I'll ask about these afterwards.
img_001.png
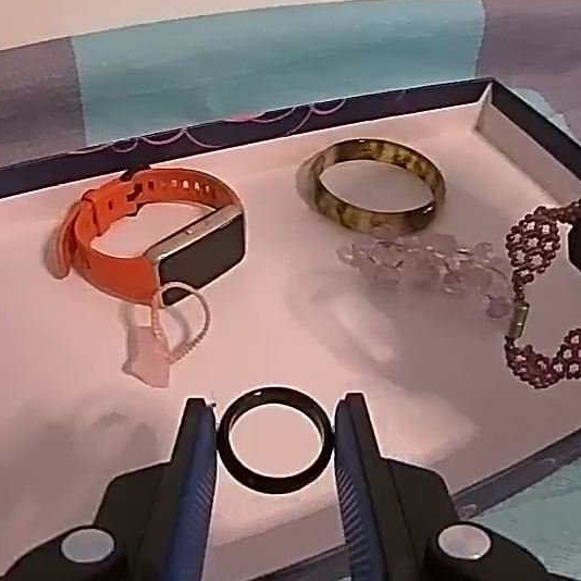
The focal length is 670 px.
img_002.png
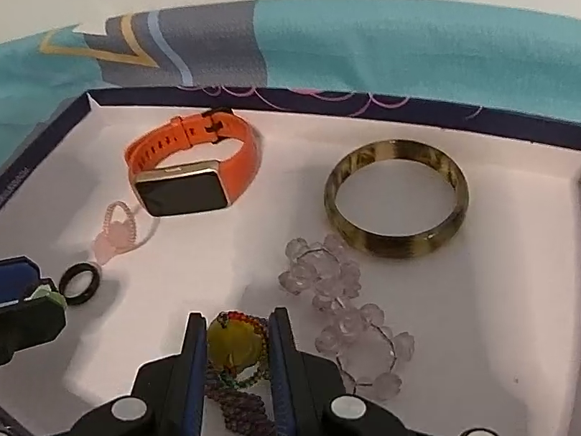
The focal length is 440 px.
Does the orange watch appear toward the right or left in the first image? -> Left
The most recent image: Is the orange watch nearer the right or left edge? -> Left
